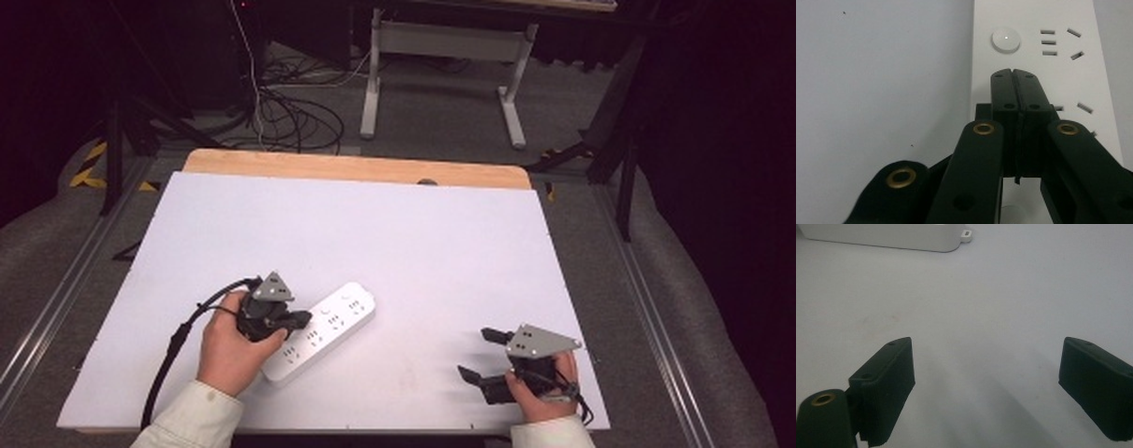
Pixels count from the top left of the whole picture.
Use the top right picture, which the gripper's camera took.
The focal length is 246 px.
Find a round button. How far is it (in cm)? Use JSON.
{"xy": [1004, 40], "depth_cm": 12.4}
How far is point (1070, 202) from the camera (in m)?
0.066
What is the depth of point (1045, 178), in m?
0.079
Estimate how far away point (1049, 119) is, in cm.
8.1
